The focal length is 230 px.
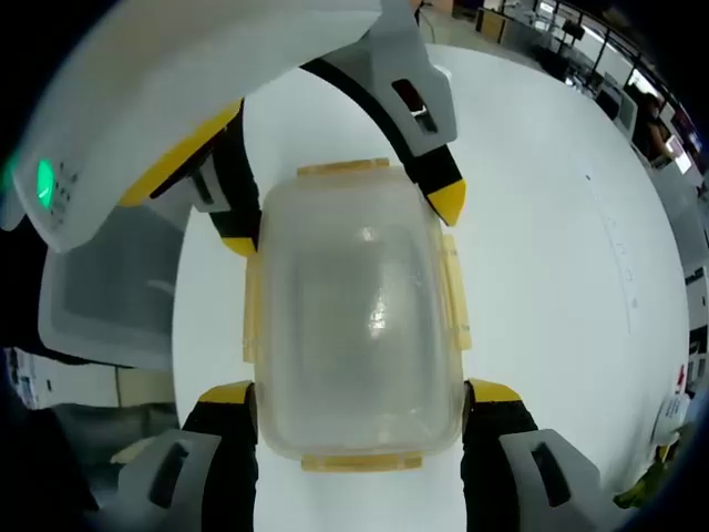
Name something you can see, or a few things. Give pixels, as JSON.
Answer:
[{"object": "grey panel", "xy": [105, 288]}]

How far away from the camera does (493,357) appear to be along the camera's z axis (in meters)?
0.169

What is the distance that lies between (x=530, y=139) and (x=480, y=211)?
20.3 centimetres

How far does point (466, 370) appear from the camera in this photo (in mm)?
168

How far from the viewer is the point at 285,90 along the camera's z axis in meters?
0.308

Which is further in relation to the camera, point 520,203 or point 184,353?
point 520,203

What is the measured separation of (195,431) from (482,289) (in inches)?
8.62

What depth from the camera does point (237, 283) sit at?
8.16 inches

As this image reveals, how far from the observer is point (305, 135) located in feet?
0.849

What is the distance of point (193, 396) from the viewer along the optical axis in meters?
0.175

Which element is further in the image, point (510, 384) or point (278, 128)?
point (278, 128)

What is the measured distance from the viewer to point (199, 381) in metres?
0.180

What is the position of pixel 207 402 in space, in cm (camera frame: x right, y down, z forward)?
(-6.2, 5.4, 7.1)

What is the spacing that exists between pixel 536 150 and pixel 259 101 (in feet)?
1.507

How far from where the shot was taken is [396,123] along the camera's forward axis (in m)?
0.069

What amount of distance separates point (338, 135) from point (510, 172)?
0.217 metres

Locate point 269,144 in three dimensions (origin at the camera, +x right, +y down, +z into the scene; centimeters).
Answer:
(-11.7, -17.0, 26.0)

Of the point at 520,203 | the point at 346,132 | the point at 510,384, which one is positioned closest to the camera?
the point at 510,384
